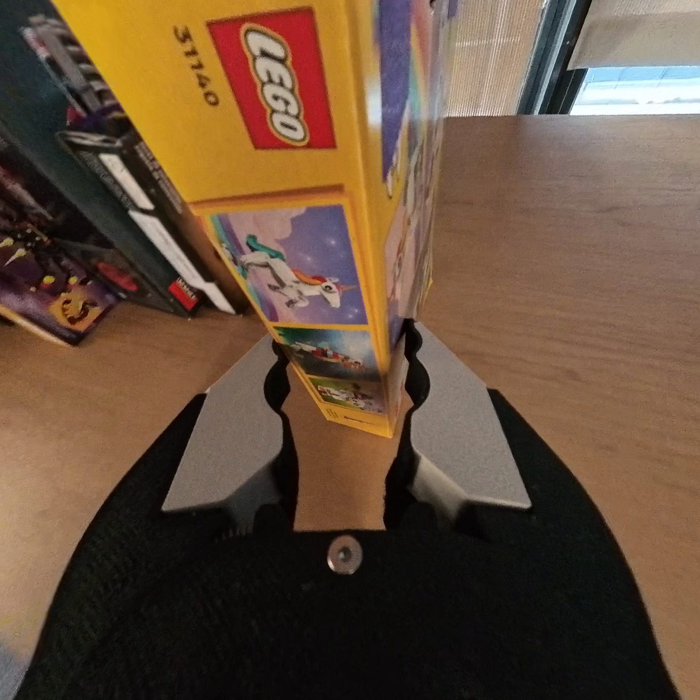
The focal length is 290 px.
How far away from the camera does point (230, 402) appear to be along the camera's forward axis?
0.087m

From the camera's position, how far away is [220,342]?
24.8cm

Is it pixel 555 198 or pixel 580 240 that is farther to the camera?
pixel 555 198

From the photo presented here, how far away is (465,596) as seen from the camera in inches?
1.78

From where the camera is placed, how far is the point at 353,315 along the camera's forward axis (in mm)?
88

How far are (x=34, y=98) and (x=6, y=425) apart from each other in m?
0.237

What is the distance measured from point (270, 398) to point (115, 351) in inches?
9.60

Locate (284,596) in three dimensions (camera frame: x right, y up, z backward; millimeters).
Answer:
(-10, -38, -45)

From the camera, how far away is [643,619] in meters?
0.046

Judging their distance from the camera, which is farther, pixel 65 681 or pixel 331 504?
pixel 331 504

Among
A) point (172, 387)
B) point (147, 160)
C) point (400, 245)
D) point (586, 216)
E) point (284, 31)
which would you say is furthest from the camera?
point (586, 216)

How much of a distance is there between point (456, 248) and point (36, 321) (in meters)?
0.358

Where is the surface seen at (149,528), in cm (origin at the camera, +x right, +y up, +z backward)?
(-3.9, -3.5, -5.8)

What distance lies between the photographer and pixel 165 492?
0.209 ft

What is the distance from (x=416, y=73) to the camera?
0.076m

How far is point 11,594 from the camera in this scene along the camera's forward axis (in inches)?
6.73

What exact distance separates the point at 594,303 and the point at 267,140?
0.842 feet

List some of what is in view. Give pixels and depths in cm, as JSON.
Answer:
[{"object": "purple box", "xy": [57, 299], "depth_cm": 24.5}, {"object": "yellow box", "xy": [303, 234], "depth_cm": 6.7}, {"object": "wooden shelf", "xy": [568, 341], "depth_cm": 20.6}]
